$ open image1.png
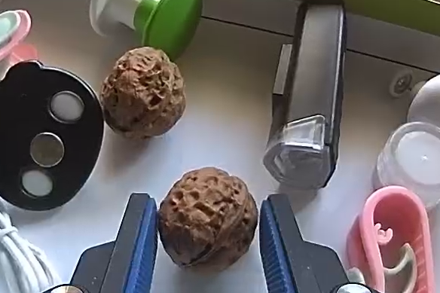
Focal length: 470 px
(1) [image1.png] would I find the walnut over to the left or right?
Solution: left
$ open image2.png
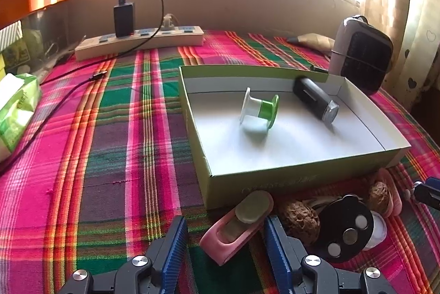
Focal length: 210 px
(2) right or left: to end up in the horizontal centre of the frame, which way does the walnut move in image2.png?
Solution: left
